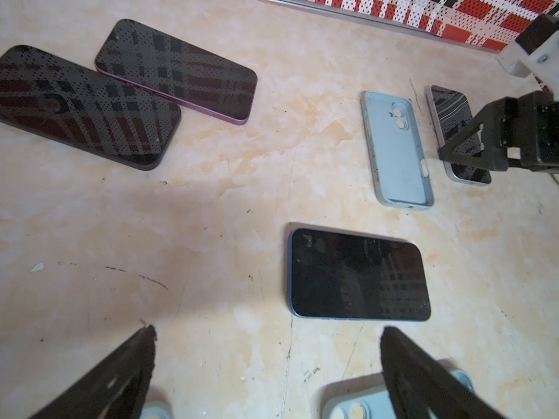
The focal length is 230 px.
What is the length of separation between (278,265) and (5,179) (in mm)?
218

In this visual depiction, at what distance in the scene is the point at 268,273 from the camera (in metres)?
0.205

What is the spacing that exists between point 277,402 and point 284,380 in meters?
0.014

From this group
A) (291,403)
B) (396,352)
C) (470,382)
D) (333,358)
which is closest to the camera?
(396,352)

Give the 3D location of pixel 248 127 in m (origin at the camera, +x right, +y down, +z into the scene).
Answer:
(-0.034, -0.081, 0.247)

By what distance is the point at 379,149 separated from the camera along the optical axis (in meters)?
0.295

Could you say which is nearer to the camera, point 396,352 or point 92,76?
point 396,352

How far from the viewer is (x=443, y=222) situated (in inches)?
11.44

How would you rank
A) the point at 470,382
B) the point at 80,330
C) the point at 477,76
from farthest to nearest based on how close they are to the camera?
the point at 477,76
the point at 470,382
the point at 80,330

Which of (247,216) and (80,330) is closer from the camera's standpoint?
(80,330)

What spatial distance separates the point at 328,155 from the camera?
0.881ft

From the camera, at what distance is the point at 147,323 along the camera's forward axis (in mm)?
165

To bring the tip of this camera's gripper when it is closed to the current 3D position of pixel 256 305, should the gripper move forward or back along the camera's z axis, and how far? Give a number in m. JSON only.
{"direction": "forward", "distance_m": 0.099}

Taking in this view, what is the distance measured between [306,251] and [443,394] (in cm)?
14.7

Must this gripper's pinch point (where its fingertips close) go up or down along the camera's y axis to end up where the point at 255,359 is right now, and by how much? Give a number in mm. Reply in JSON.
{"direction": "down", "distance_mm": 57}

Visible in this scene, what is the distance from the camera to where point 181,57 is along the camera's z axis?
239 millimetres

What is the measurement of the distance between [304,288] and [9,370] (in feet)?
0.648

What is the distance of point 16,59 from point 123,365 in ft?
0.867

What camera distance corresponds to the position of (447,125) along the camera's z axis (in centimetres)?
34.2

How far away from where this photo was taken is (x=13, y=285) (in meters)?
0.148

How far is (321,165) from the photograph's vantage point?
10.27 inches

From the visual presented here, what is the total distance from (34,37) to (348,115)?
32.7 centimetres

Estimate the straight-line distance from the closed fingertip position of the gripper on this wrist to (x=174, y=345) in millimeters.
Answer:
109

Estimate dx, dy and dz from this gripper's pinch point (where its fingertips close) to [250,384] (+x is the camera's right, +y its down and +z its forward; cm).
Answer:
(-1.6, 7.1, 8.0)

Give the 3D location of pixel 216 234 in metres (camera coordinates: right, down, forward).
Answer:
(-0.054, 0.020, 0.201)

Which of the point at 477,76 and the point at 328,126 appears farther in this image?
the point at 477,76

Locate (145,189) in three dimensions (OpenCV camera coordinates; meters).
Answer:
(-0.114, -0.016, 0.194)
